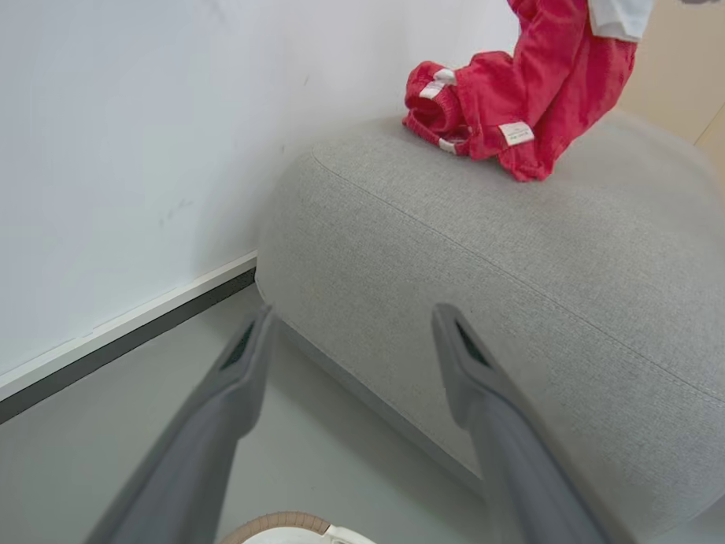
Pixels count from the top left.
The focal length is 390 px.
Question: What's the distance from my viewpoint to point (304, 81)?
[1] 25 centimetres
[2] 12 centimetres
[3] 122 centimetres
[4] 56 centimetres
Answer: [4] 56 centimetres

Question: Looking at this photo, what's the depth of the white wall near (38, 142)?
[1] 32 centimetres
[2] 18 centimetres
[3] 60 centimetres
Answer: [1] 32 centimetres

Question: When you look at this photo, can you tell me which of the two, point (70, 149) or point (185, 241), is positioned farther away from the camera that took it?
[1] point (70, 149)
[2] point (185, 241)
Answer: [2] point (185, 241)

